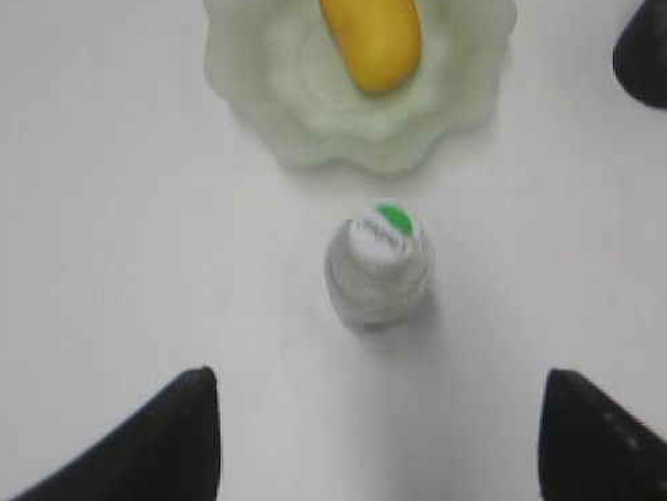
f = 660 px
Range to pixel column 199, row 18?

504 mm

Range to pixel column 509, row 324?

442 mm

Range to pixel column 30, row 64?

502 mm

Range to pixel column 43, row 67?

501 mm

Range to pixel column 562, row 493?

107 mm

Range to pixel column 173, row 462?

98 mm

